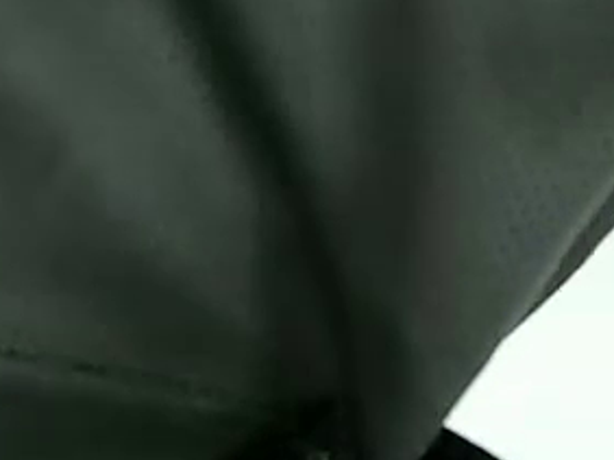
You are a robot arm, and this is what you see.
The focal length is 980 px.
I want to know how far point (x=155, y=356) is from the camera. Roughly 12.8 cm.
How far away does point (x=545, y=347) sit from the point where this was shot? Roughly 14.7 cm.
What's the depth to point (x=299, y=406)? Roughly 13.2 cm.
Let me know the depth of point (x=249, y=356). Roughly 12.9 cm.
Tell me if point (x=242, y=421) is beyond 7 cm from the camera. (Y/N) Y.
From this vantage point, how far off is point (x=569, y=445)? Roughly 15.7 cm.
